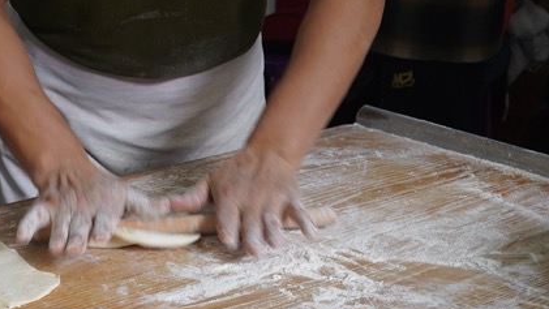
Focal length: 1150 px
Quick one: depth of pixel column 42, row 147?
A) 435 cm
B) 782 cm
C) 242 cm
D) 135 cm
D
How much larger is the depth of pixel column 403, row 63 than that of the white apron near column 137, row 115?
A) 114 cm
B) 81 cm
B
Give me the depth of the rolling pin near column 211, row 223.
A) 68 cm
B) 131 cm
B
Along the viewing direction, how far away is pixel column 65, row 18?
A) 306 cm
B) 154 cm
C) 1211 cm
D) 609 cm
B
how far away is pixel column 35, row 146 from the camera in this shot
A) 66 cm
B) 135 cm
B
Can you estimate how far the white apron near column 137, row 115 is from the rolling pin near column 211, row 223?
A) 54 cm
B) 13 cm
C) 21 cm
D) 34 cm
D
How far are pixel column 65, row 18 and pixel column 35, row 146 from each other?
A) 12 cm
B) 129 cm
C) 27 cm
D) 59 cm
C
